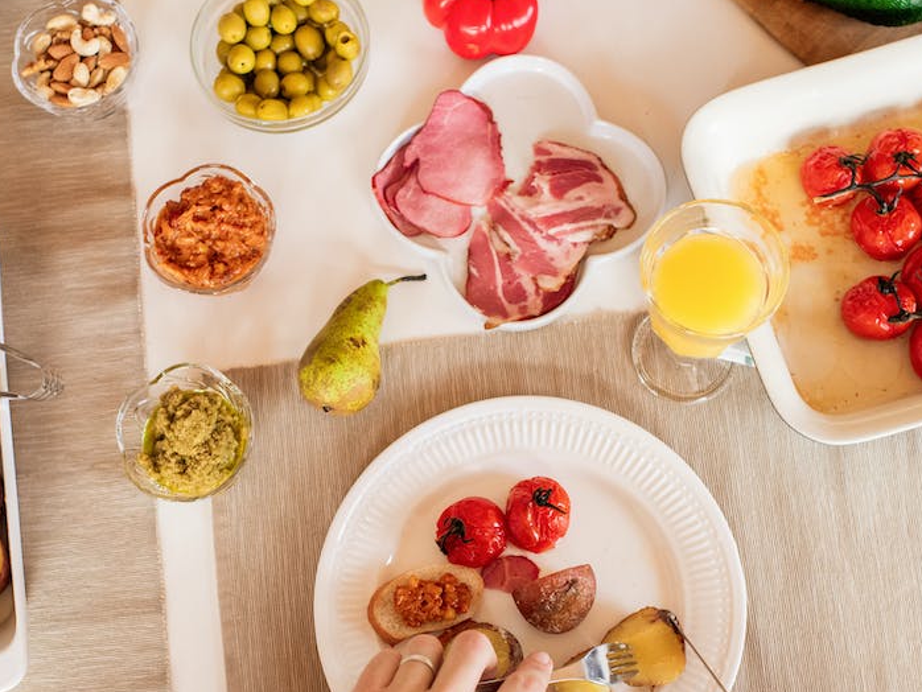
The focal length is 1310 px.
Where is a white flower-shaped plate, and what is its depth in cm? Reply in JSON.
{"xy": [529, 122], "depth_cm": 82.0}
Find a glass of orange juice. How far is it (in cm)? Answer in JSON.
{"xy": [704, 293], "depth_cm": 75.5}
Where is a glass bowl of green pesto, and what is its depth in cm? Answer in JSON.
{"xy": [184, 432], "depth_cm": 75.8}
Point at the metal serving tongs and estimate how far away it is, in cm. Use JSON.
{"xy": [37, 394], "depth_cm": 78.4}
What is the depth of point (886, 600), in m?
0.775
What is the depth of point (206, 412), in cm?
76.6
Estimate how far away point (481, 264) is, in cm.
80.1
